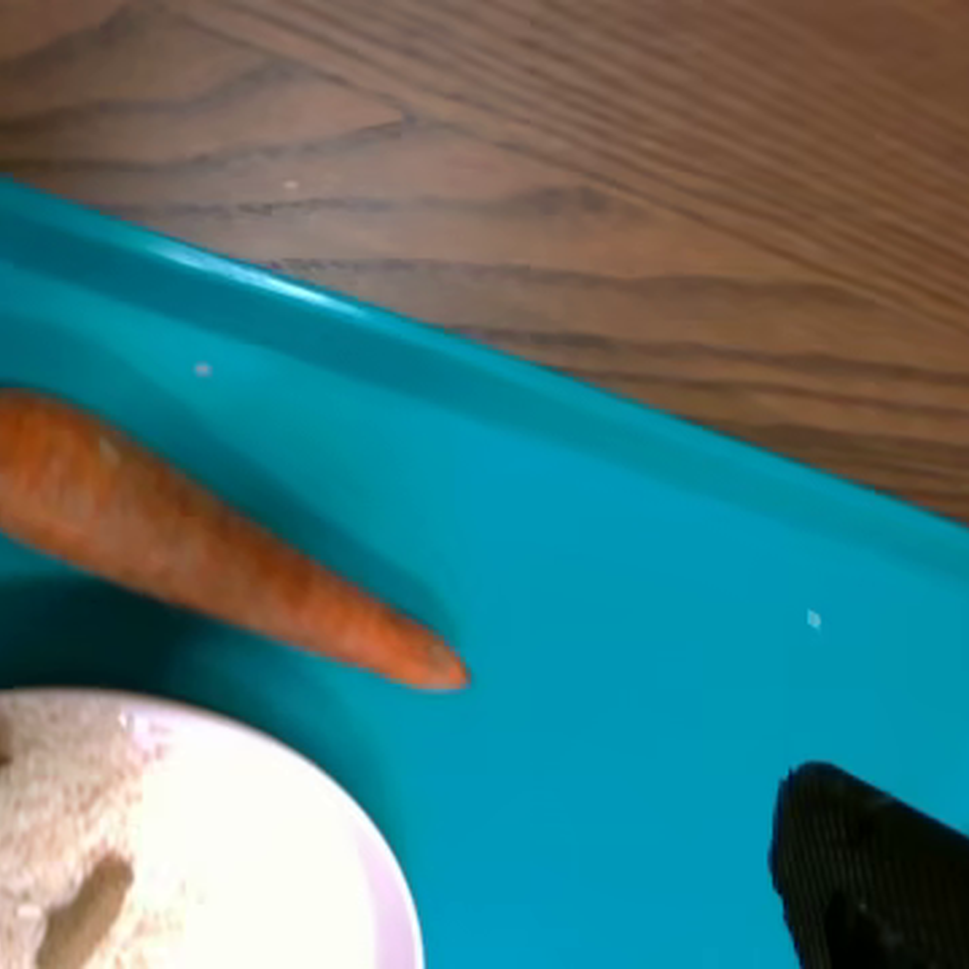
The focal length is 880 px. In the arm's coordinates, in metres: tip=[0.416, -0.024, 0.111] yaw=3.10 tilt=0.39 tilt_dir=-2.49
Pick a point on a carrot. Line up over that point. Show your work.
Carrot: pixel (68, 485)
Spot straight below the gripper: (223, 565)
Gap right in the image ≈ -0.029 m
Gap up in the image ≈ 0.019 m
Image right, in the arm's axes = (cos(yaw), sin(yaw)) = (cos(3.10), sin(3.10)) = (-0.999, 0.042)
Image up, in the arm's axes = (-sin(yaw), cos(yaw)) = (-0.042, -0.999)
Move = gap right × image right + gap up × image up = -0.029 × (-0.999, 0.042) + 0.019 × (-0.042, -0.999) = (0.028, -0.020) m
Target = tip + move = (0.416, -0.024) + (0.028, -0.020) = (0.444, -0.044) m
Length of the move = √(0.028² + (-0.020)²) = 0.034 m
Already lined up (within 0.02 m)? 0.034 ≥ 0.02, so no
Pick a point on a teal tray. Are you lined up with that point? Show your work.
Teal tray: pixel (720, 620)
Spot straight below the gripper: (223, 565)
Gap right in the image ≈ 0.146 m
Gap up in the image ≈ -0.036 m
Image right, in the arm's axes = (cos(yaw), sin(yaw)) = (cos(3.10), sin(3.10)) = (-0.999, 0.042)
Image up, in the arm's axes = (-sin(yaw), cos(yaw)) = (-0.042, -0.999)
Move = gap right × image right + gap up × image up = 0.146 × (-0.999, 0.042) + (-0.036) × (-0.042, -0.999) = (-0.144, 0.042) m
Target = tip + move = (0.416, -0.024) + (-0.144, 0.042) = (0.272, 0.018) m
Length of the move = √((-0.144)² + 0.042²) = 0.150 m
Lined up (within 0.02 m)? 0.150 ≥ 0.02, so no
